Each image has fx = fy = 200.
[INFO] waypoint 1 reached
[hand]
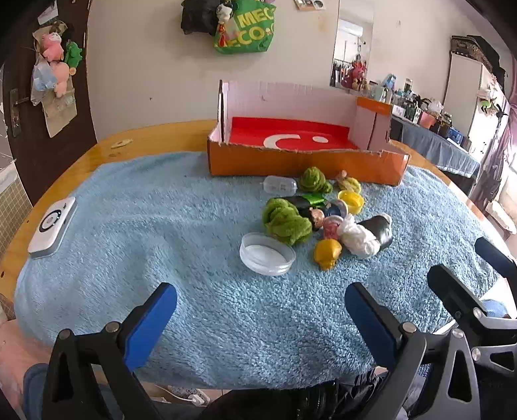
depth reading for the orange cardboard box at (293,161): 0.222 meters
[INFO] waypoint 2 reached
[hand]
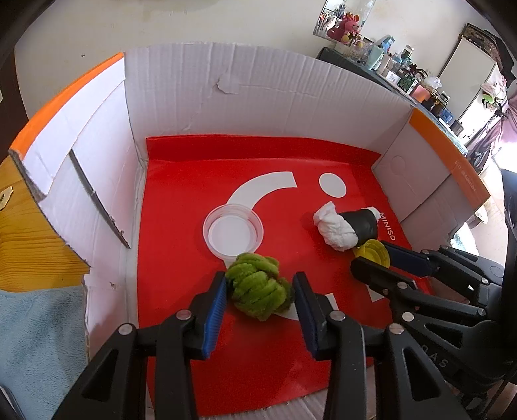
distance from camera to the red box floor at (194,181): 0.165 meters
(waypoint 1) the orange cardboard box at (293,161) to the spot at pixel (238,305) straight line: 0.163 meters
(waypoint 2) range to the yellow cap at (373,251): 0.147 meters
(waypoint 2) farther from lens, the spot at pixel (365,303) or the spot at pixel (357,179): the spot at pixel (357,179)
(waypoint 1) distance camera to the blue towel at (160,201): 0.204 meters
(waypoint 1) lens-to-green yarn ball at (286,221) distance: 0.153 meters
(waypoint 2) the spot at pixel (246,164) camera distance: 0.188 meters
